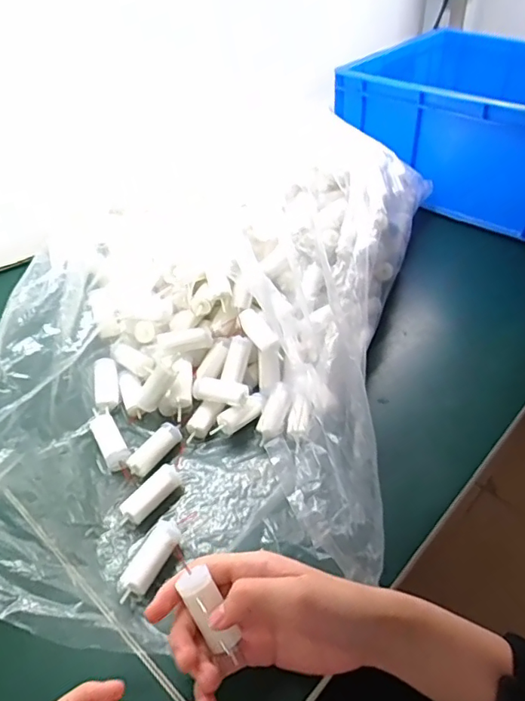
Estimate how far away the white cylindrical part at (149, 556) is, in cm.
37.6
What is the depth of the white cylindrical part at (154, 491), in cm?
41.5
